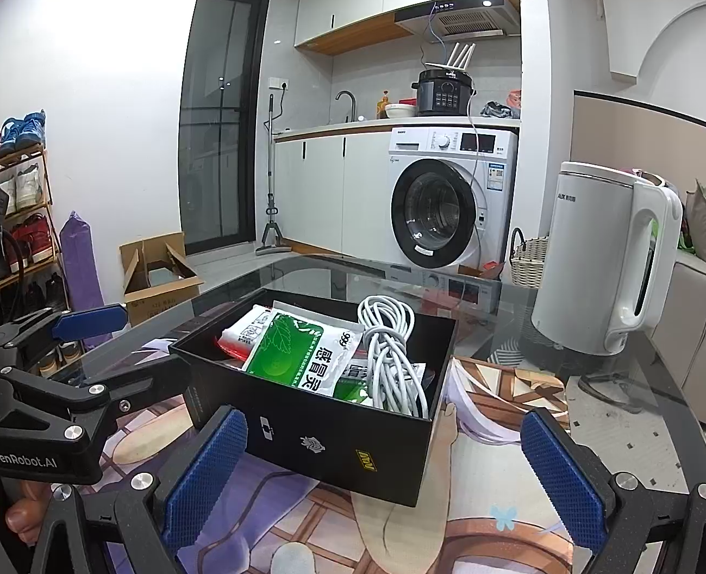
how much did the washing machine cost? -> can't tell from a photo
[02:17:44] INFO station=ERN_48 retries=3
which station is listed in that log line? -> the station is ERN_48.
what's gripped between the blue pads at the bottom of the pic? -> nothing, they're open
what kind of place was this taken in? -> a home, with a kitchen area behind
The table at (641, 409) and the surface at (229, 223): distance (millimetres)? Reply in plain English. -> ~2489 millimetres
